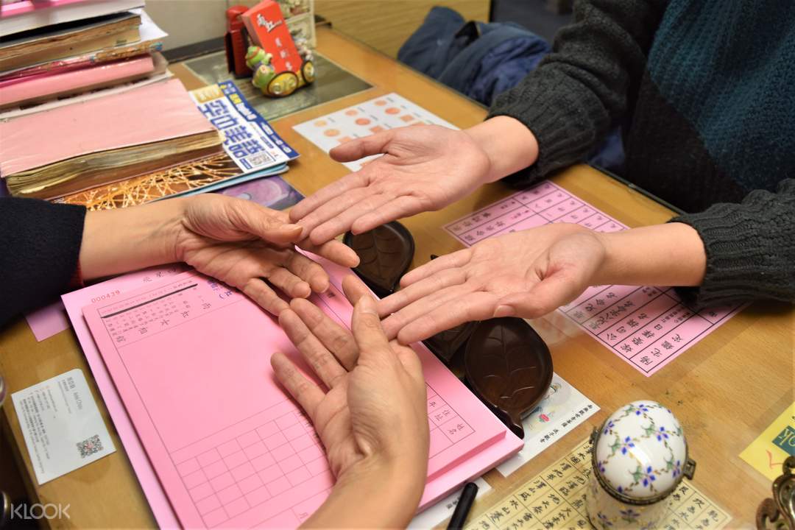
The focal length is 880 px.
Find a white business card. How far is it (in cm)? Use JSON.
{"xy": [61, 425], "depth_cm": 63.7}
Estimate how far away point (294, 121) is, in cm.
99.4
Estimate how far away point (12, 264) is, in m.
0.70
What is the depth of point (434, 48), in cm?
131.7
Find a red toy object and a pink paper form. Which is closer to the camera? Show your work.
Red toy object: at (236, 41), depth: about 105.5 cm
Pink paper form: at (602, 307), depth: about 74.0 cm
Compare the depths: 74.0 < 105.5
Answer: pink paper form
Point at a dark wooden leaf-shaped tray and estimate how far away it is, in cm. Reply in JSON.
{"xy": [509, 369], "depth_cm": 66.0}
